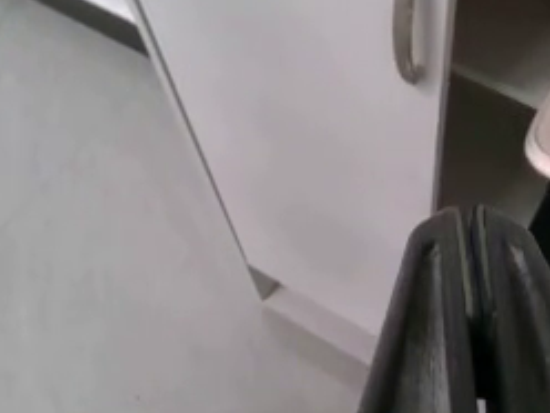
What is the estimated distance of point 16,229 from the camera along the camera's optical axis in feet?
4.450

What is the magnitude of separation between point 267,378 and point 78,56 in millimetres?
743

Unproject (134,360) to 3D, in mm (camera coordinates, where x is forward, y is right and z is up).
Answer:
(1195, -218, -246)

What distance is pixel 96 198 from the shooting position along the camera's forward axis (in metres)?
1.342

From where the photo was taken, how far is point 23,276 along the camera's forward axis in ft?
4.311

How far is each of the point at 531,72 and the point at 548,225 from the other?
21.4 cm

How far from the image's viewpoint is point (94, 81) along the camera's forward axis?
1459 millimetres

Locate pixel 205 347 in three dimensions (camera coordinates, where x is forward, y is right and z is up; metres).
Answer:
(1.169, -0.107, -0.222)

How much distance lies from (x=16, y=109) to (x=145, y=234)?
1.278ft

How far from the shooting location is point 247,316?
1170 millimetres

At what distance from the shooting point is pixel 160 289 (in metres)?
1.230

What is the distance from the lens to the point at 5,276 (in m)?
1.324

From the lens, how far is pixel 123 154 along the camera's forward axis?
1372mm

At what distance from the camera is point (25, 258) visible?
4.355 feet

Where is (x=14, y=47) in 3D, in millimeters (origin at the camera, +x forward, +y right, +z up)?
(1547, -489, 302)

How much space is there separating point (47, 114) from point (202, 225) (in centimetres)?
40.4

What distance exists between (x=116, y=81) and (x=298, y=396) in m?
0.698
